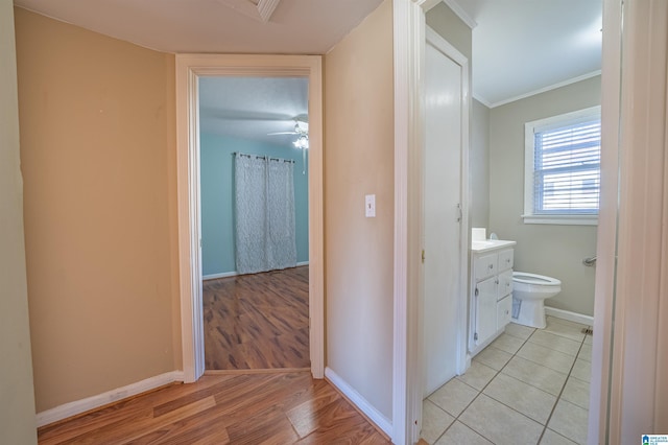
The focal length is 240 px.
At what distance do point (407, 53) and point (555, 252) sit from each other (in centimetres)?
285

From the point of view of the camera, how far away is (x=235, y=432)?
1.26 metres

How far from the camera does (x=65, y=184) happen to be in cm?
135

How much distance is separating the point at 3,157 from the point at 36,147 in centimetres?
102

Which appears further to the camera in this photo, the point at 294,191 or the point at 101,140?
the point at 294,191

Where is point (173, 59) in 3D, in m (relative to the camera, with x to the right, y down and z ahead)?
(-1.06, -1.08, 1.60)

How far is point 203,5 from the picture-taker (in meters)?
1.20

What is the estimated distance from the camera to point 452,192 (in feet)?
5.31

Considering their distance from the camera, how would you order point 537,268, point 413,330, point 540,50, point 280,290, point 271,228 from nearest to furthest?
1. point 413,330
2. point 540,50
3. point 537,268
4. point 280,290
5. point 271,228

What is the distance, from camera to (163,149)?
1602 mm

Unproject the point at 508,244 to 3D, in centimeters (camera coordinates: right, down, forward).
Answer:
(160, 21, 222)

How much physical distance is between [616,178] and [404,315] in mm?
856

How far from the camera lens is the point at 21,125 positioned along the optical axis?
123 centimetres

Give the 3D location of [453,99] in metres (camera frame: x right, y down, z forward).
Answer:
(0.80, -0.83, 1.63)

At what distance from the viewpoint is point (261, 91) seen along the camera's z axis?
2.61 metres

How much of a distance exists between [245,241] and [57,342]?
317 centimetres

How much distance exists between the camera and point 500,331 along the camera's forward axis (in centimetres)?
223

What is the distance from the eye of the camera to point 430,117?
1.46 meters

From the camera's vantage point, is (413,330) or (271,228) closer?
(413,330)

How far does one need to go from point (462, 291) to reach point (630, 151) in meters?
1.37

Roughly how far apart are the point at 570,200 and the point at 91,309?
420cm

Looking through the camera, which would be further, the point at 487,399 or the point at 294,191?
the point at 294,191

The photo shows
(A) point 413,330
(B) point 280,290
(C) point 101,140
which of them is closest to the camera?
(A) point 413,330
